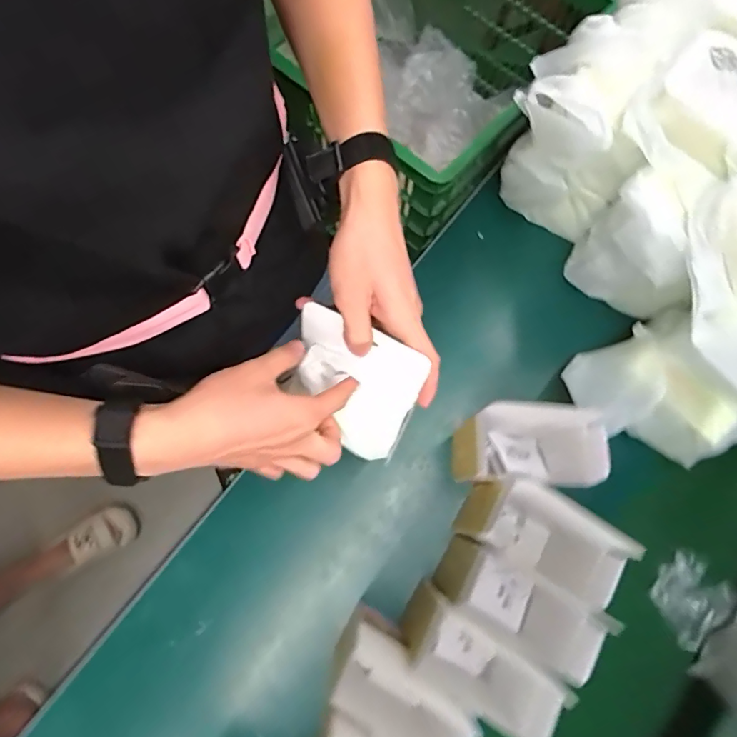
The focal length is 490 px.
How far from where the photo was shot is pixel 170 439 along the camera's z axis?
32.8cm

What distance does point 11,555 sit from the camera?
1397 mm

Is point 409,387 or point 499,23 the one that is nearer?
point 409,387

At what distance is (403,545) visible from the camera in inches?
25.32

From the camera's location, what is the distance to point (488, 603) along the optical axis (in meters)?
0.61

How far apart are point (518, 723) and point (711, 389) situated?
1.384 ft

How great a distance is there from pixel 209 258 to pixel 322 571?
0.44m

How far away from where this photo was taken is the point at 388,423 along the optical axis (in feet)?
1.50

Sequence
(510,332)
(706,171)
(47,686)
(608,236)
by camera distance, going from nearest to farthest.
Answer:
(706,171)
(608,236)
(510,332)
(47,686)

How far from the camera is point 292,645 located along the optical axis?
0.61m

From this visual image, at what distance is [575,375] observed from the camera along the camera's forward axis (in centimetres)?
61.4

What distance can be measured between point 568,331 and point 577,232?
0.14 m

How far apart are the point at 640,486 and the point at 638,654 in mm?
215

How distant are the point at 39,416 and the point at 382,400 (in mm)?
264

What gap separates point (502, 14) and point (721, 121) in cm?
59.2

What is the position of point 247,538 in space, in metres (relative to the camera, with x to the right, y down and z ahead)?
(-0.170, 0.239, 0.686)

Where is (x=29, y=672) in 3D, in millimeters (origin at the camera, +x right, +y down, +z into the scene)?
(-875, 785, 1258)

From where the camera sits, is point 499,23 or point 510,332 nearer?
point 510,332

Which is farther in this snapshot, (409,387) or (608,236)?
(608,236)

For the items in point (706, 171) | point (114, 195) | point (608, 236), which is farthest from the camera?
point (608, 236)

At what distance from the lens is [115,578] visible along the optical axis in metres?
1.46

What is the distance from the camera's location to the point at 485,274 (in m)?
0.75

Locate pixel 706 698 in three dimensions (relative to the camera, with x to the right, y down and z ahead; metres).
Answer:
(0.404, 0.395, 0.582)
